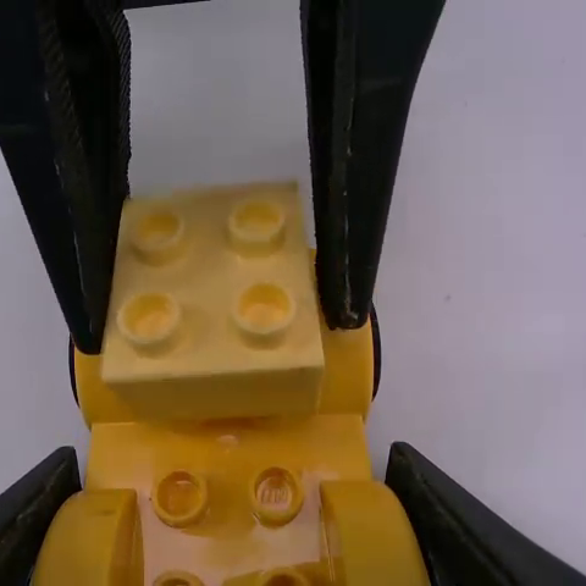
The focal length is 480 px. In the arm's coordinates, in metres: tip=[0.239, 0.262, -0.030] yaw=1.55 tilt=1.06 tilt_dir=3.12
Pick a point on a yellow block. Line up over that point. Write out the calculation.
Yellow block: at (90, 548)
Going straight down, the gripper lands at: (235, 474)
Offset right in the image ≈ -0.021 m
Offset up in the image ≈ -0.016 m
Image right, in the arm's axes = (cos(yaw), sin(yaw)) = (cos(1.55), sin(1.55)) = (0.021, 1.000)
Image up, in the arm's axes = (-sin(yaw), cos(yaw)) = (-1.000, 0.021)
Move = offset right × image right + offset up × image up = -0.021 × (0.021, 1.000) + (-0.016) × (-1.000, 0.021) = (0.016, -0.021) m
Target = tip + move = (0.239, 0.262) + (0.016, -0.021) = (0.255, 0.241) m
Length of the move = √(0.016² + (-0.021)²) = 0.026 m
Already lined up (within 0.02 m)? 0.026 ≥ 0.02, so no
